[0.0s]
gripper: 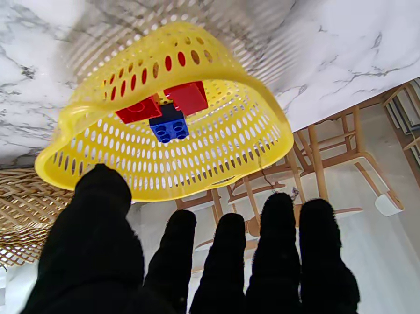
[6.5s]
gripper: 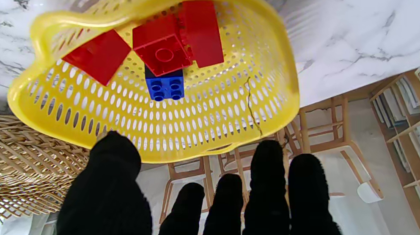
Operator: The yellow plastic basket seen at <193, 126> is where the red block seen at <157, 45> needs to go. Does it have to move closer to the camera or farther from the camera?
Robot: farther
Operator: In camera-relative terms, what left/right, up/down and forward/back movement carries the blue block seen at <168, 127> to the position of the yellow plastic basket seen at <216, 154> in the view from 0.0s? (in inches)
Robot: right: 1.7 in, down: 0.8 in, forward: 1.4 in
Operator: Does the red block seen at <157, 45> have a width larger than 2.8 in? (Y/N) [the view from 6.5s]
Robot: N
